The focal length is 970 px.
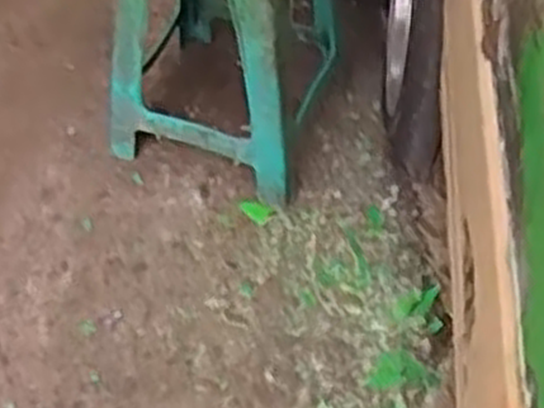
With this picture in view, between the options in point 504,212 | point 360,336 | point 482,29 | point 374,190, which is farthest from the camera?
point 374,190

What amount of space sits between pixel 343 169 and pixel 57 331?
53.5 cm

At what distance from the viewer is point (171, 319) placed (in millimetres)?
1452

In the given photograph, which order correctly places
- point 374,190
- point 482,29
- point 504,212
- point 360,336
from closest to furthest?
point 504,212, point 482,29, point 360,336, point 374,190

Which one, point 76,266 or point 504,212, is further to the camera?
point 76,266

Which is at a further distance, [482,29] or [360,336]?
[360,336]

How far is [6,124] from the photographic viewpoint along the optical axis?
5.551 ft

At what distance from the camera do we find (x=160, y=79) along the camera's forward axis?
179.7 cm

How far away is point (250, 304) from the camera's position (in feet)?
4.823

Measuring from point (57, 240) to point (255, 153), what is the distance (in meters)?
0.343

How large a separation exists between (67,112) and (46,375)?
498 millimetres

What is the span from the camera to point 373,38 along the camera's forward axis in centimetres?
176.3

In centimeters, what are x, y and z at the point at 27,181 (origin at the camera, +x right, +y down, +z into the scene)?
(-41.5, -3.8, 164.1)

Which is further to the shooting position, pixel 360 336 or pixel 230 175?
pixel 230 175

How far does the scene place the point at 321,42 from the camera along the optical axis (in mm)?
1642

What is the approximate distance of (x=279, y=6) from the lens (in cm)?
132.6

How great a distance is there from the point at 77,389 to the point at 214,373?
0.195 meters

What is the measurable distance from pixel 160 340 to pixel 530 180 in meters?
0.824

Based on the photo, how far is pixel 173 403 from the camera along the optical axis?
137.7 centimetres

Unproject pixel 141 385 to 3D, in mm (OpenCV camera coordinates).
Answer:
(-186, 259, 1387)

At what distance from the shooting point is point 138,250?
153.3 centimetres

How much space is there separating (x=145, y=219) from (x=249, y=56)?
0.340 metres

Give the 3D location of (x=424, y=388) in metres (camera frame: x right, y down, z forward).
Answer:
(0.215, 0.261, 1.383)
